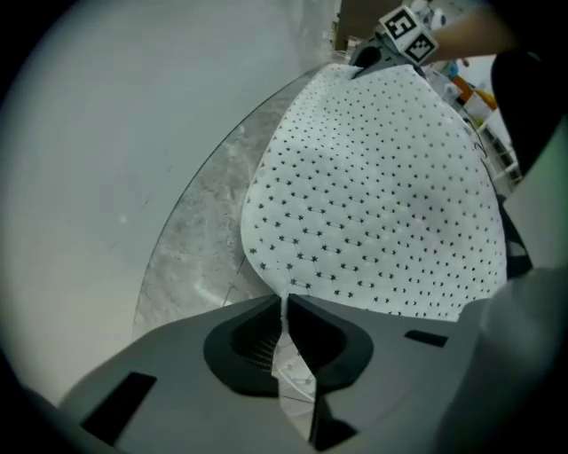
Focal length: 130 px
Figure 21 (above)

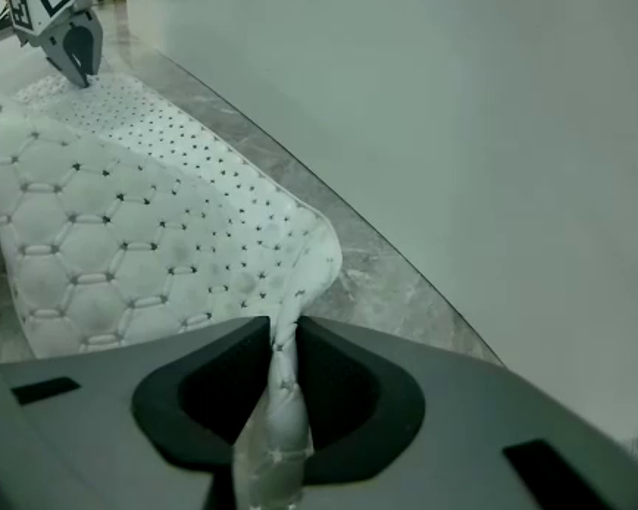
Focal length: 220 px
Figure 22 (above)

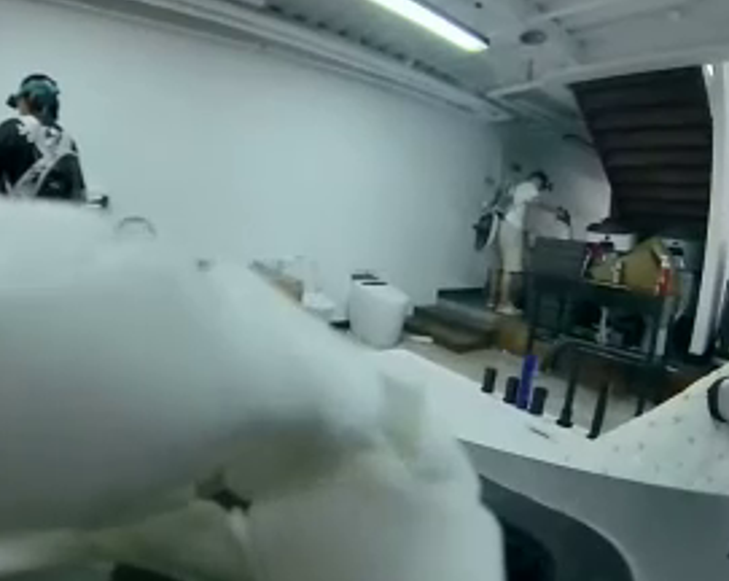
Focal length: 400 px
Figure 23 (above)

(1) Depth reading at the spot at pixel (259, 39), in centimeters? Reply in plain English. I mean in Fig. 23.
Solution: The camera is 292.3 centimetres from the spot at pixel (259, 39).
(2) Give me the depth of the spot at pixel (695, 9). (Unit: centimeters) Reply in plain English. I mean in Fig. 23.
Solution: The depth is 215.1 centimetres.
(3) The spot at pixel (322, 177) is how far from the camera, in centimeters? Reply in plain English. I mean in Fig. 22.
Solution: The camera is 22.6 centimetres from the spot at pixel (322, 177).
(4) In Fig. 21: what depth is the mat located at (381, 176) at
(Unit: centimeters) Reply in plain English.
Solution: The camera is 14.8 centimetres from the mat located at (381, 176).
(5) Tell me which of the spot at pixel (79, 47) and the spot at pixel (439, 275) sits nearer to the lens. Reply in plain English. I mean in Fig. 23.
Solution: The spot at pixel (79, 47) is closer to the camera.
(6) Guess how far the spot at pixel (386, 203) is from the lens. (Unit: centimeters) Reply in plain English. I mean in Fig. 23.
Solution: The depth is 415.6 centimetres.
